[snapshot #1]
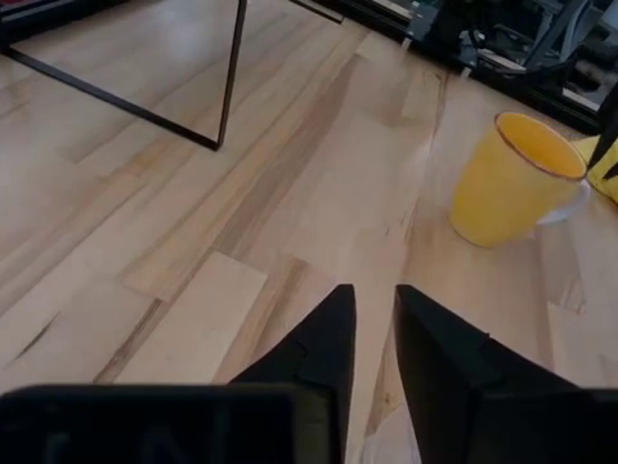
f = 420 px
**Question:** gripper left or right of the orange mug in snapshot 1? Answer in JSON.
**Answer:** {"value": "left"}

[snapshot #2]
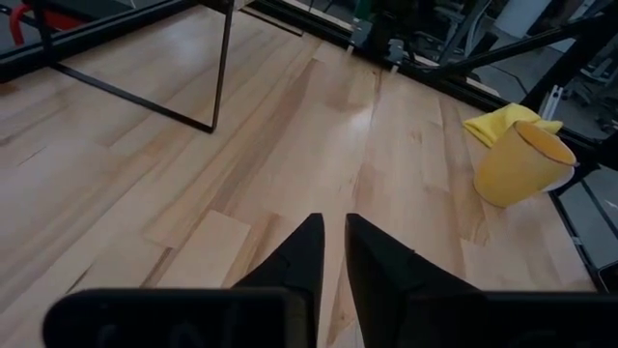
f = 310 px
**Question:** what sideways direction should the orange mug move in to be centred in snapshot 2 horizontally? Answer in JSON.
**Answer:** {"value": "left"}

